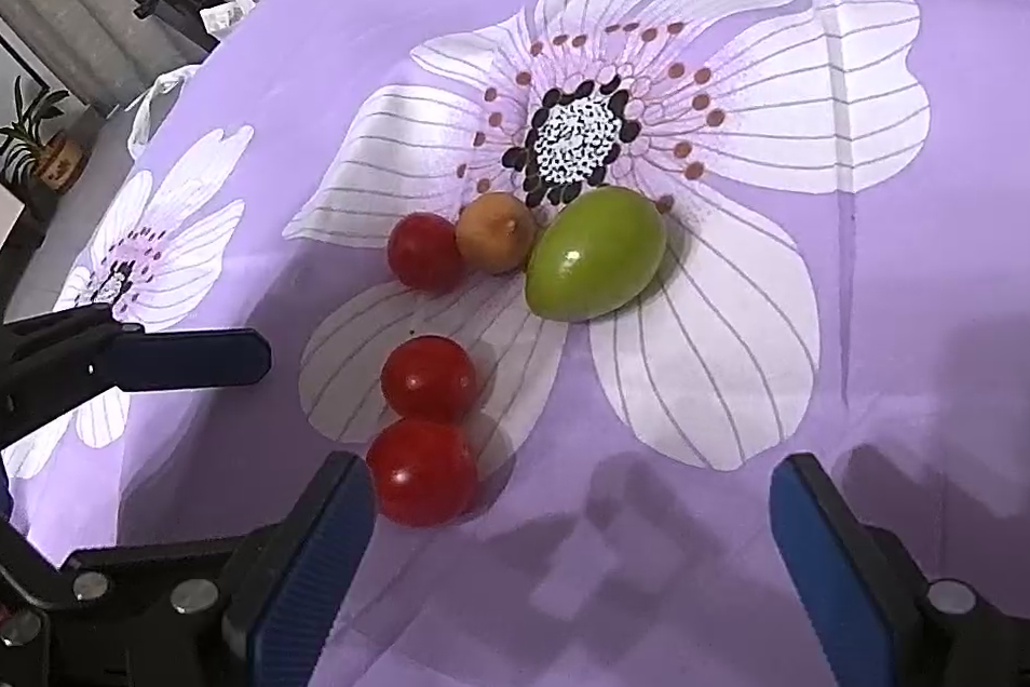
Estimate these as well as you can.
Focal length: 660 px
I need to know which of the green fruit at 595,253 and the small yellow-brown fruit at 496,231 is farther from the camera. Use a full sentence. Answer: Of the two, the green fruit at 595,253 and the small yellow-brown fruit at 496,231, the farther is the small yellow-brown fruit.
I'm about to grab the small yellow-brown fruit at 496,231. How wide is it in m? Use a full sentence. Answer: The width across the small yellow-brown fruit at 496,231 works out to 0.027 metres.
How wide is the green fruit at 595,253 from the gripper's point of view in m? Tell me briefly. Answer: Width-wise, the green fruit at 595,253 comes in at 0.046 metres.
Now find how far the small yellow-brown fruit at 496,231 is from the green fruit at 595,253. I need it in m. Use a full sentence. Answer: A string stretched from the green fruit at 595,253 to the small yellow-brown fruit at 496,231 would measure 0.044 metres.
